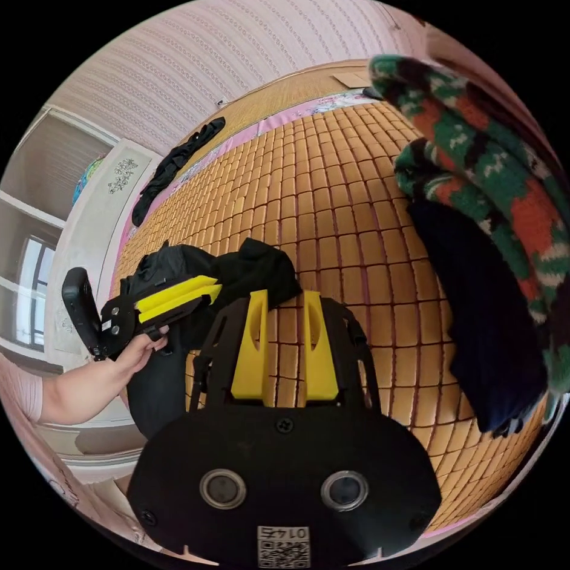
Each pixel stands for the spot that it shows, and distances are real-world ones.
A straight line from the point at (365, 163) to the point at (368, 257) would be 16.1 cm long.
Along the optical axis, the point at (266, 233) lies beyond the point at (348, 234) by 5.4 cm.
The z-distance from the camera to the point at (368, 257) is 17.8 cm.
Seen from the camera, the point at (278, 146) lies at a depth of 31.3 cm.
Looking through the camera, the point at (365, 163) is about 20.7 cm away.
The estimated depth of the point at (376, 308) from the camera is 16.2 cm.
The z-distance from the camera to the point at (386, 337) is 15.0 cm.
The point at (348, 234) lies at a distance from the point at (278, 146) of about 29.3 cm.
